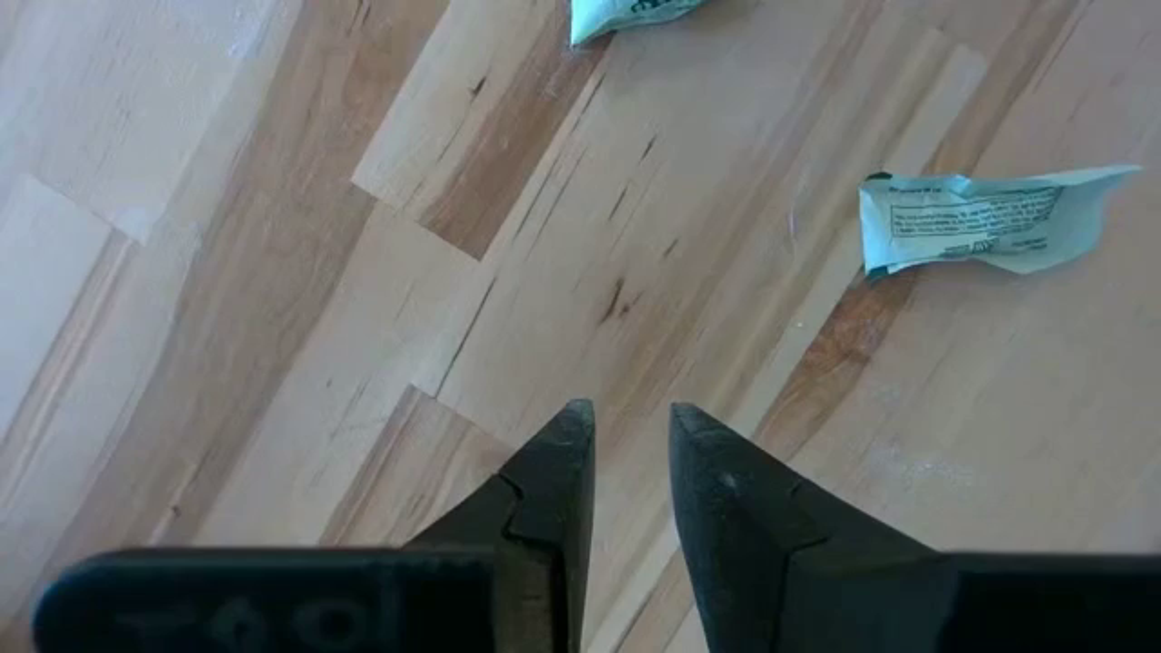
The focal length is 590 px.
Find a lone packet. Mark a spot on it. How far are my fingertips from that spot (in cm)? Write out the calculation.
Where the fingertips would meet: pixel (639, 436), depth ≈ 11.0 cm
Lone packet: pixel (989, 220), depth ≈ 14.3 cm
Forward = object depth - fingertip depth = 14.3 - 11.0 = 3.3 cm
Right of the fingertips ≈ 8.9 cm
Down from the fingertips ≈ -4.7 cm
Distance = sqrt(forward^2 + right^2 + down^2) = sqrt(3.3^2 + 8.9^2 + (-4.7)^2) = 10.6 cm
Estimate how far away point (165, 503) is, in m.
0.175
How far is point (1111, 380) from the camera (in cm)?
15.3
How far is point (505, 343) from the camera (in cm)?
16.4
